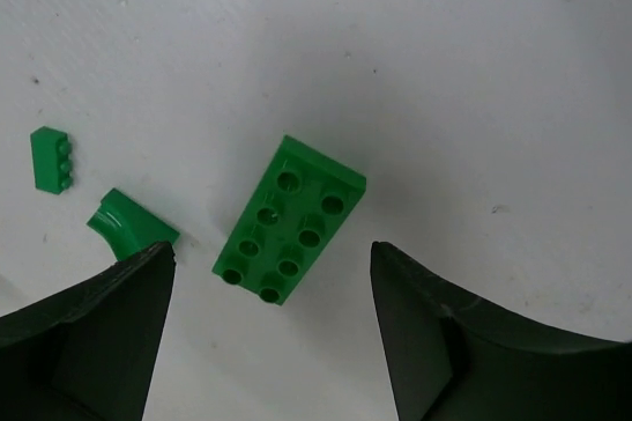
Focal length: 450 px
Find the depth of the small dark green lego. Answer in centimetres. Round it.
16
